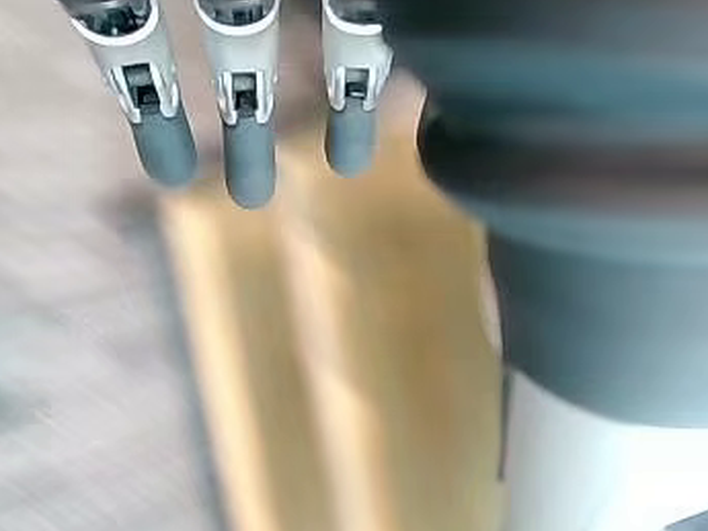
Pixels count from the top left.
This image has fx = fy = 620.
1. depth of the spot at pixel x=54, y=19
62.7 centimeters
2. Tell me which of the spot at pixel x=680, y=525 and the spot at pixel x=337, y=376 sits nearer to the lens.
The spot at pixel x=680, y=525
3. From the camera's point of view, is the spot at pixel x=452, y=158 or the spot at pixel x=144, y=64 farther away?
The spot at pixel x=144, y=64
